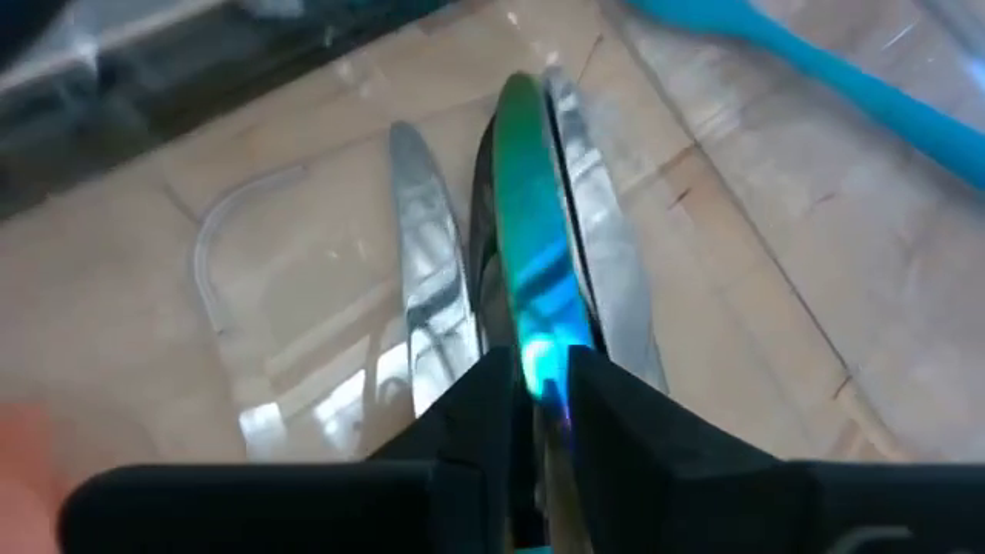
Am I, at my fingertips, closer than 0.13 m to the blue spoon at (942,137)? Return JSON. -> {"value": false}
